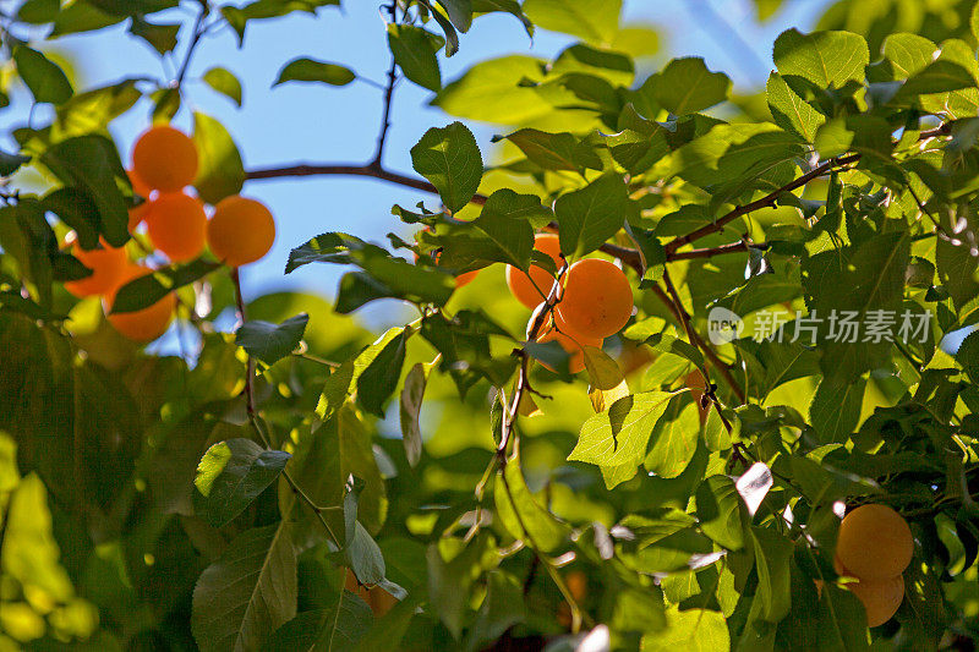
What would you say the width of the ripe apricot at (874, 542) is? 2.7 cm.
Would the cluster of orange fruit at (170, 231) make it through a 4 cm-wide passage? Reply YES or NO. NO.
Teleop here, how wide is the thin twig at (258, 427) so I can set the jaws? 0.3 cm.
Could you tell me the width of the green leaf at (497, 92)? 3.1 cm.
